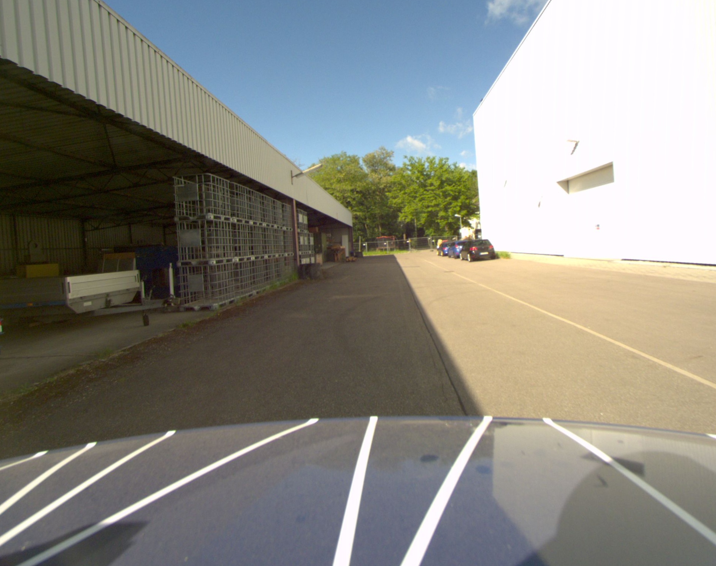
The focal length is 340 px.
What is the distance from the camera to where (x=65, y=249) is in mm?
20446

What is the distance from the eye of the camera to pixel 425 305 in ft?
29.2

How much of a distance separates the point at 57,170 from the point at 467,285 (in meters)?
15.4

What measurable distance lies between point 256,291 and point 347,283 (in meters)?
4.35

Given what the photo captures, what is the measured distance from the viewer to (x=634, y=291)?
839 centimetres

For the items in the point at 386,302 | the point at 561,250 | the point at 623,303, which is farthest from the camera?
the point at 561,250

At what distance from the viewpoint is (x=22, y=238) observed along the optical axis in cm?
1818

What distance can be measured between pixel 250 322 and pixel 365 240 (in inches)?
1811

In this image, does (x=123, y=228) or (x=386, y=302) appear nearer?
(x=386, y=302)

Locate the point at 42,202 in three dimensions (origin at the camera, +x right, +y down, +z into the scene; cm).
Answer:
(-1446, -376, 1610)

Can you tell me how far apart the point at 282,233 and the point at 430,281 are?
666 centimetres

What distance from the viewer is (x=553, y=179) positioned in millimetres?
18745

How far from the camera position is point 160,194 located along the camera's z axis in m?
18.2

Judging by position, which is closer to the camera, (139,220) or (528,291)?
(528,291)

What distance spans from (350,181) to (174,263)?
4526cm

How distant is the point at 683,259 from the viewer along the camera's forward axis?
1082cm

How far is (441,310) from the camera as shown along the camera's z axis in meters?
8.25

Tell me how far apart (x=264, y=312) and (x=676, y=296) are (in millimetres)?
9978

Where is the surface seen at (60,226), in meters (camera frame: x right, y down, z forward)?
(-16.95, -3.32, 20.10)

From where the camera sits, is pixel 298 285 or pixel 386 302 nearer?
pixel 386 302

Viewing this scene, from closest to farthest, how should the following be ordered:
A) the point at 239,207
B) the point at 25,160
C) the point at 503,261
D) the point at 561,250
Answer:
the point at 239,207, the point at 25,160, the point at 561,250, the point at 503,261

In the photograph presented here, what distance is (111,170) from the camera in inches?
503

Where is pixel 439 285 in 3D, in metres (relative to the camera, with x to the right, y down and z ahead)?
(3.14, 0.07, 12.63)
